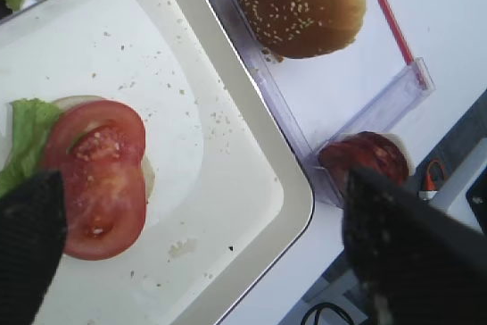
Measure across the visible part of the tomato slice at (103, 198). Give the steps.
Physical span ≈ 5.4 cm
Endpoints: (102, 161), (106, 258)
Apparent span = √((106 - 102)² + (258 - 161)²) = 97 px
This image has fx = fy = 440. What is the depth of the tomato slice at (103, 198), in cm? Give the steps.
Distance = focal length × physical span / apparent span = 440 × 5.4 / 97 = 24.5 cm
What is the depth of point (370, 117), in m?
0.393
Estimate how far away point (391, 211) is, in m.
0.094
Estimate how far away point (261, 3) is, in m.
0.278
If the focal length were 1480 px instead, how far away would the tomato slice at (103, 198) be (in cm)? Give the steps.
Distance = focal length × physical span / apparent span = 1480 × 5.4 / 97 = 82.4 cm
